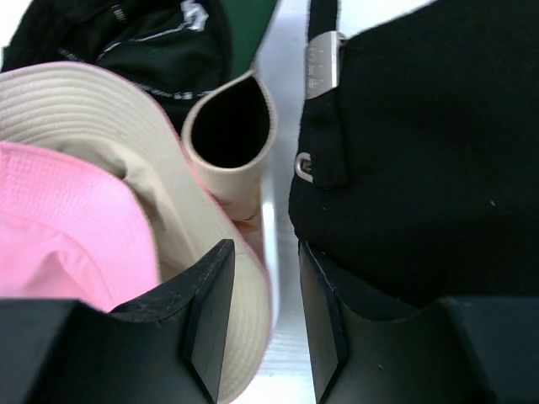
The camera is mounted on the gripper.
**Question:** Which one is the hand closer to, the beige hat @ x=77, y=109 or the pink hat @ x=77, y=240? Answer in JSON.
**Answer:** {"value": "pink hat"}

